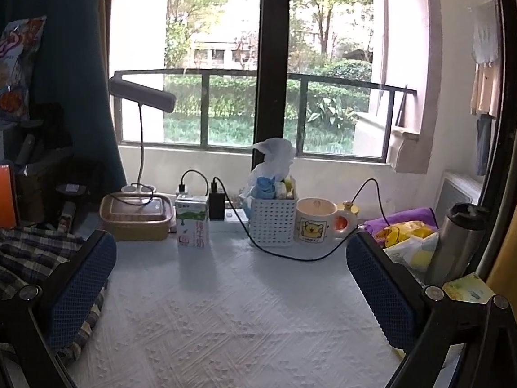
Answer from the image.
- Looking at this photo, what's the depth of the mug seen at (320, 218)? In inches, please. Roughly is fine. Leave out the unit.
= 22
- Can you tell whether the white perforated basket seen at (272, 218) is broader than 1.7 inches? Write 1 for yes and 0 for no.
= 1
